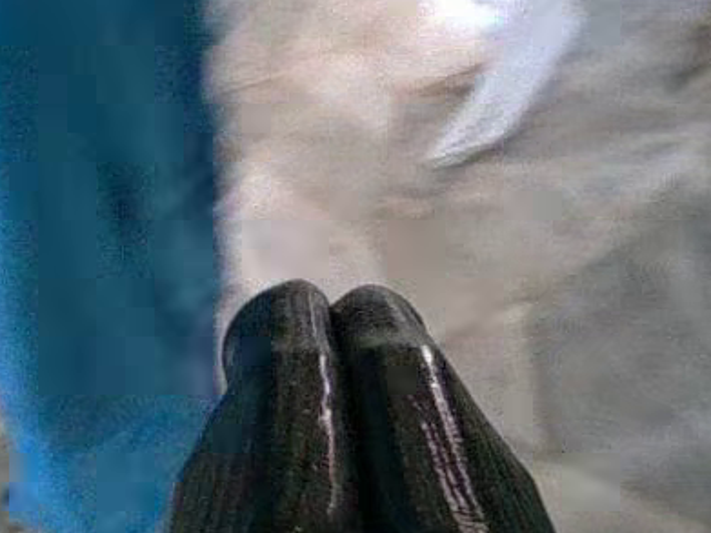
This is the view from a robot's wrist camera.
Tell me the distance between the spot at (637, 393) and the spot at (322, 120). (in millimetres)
466 mm

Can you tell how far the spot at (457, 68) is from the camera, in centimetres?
96 cm

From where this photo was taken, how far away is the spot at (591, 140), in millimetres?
940 mm

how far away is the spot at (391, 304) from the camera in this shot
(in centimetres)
9 cm

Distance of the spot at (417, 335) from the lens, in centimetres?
8 cm

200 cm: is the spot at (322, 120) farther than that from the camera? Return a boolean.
false

